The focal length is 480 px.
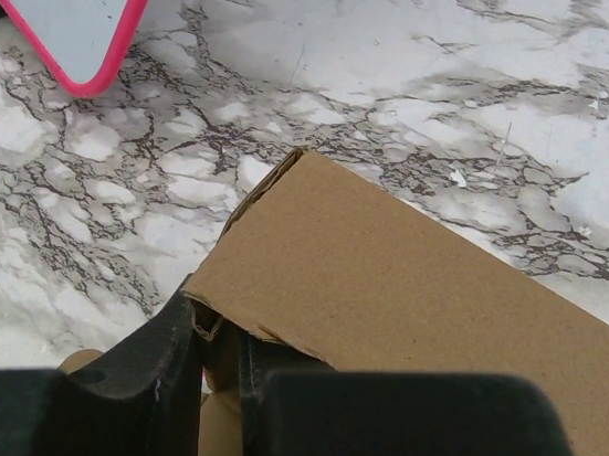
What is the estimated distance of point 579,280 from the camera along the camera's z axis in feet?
0.678

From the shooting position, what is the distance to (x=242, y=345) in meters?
0.091

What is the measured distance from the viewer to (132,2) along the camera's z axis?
6.79 inches

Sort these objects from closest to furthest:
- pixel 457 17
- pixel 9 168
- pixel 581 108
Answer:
pixel 9 168, pixel 581 108, pixel 457 17

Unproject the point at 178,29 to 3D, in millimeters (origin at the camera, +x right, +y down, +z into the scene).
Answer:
(-72, -113, 264)

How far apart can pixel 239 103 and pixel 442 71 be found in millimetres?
108

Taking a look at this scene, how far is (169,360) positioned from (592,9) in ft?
1.029

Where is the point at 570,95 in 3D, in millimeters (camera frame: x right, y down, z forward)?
(132, -66, 255)

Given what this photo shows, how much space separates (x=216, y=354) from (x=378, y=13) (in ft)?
0.804

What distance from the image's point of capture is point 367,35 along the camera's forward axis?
0.268m

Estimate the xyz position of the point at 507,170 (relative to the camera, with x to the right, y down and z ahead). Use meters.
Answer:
(0.092, -0.026, 0.231)

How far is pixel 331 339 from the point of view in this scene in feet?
0.304

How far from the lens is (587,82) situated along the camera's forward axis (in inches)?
10.26

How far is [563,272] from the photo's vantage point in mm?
208

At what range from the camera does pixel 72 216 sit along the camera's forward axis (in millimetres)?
204

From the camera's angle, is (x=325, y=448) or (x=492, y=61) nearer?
(x=325, y=448)

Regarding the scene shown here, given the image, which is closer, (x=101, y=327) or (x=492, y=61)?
(x=101, y=327)

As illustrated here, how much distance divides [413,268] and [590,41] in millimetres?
241

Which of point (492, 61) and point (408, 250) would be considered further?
point (492, 61)

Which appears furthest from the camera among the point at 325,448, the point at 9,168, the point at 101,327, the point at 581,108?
the point at 581,108

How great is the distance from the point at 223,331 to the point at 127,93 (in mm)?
185

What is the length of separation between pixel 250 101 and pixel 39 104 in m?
0.110

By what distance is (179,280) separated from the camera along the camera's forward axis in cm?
19.4
